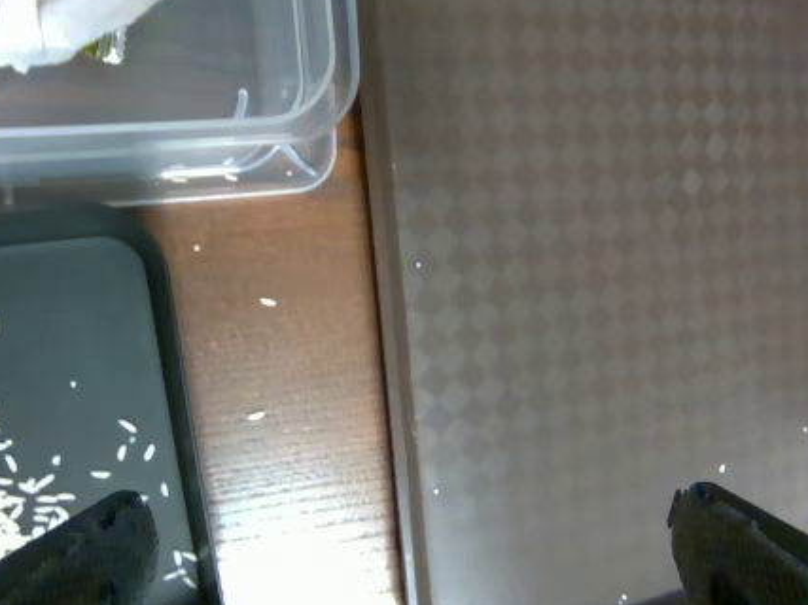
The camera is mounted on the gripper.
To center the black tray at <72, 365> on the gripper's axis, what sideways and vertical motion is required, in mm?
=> Shift 125 millimetres to the left and 49 millimetres down.
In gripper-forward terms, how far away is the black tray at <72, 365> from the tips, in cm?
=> Roughly 12.4 centimetres ahead of the tips.
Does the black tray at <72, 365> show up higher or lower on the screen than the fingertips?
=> In the image, the black tray at <72, 365> appears higher than the fingertips.
